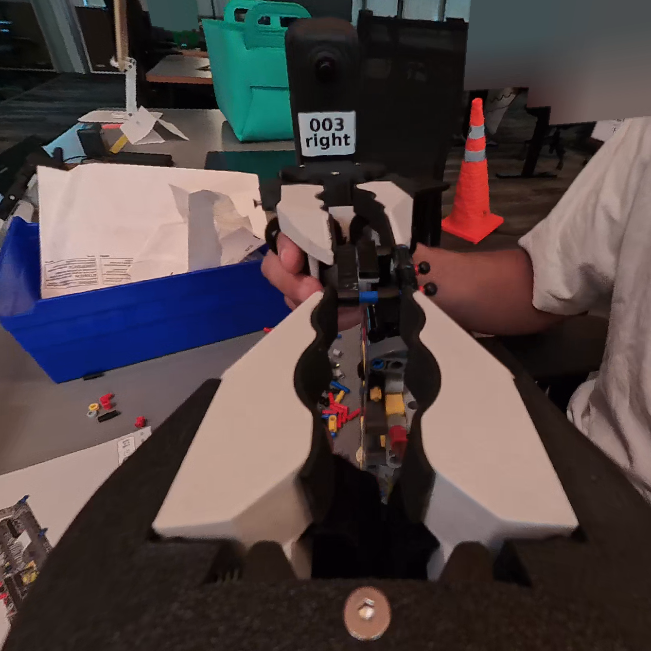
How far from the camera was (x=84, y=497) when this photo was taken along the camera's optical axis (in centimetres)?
33.2

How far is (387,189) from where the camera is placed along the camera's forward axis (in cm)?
22.8

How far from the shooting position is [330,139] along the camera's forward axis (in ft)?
0.941

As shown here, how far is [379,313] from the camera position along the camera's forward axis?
6.13 inches

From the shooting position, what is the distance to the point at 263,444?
0.079 m

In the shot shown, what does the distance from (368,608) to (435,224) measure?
127.9 cm

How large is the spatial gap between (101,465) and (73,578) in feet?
1.123

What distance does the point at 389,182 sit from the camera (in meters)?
0.252

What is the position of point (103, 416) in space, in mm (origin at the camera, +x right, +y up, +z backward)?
(-207, -87, -397)

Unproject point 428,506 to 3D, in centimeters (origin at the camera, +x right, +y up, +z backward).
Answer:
(1.9, -3.3, -6.9)

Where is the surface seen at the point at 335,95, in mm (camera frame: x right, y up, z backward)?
(8, 151, -265)

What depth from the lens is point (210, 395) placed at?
0.093 m

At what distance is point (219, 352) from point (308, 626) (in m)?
0.441

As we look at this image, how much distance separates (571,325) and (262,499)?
1.937 feet

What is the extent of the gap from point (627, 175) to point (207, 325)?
0.444 meters

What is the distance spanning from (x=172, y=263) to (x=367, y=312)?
0.380 metres

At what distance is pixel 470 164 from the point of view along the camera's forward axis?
2046 millimetres

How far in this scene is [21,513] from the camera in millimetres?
325
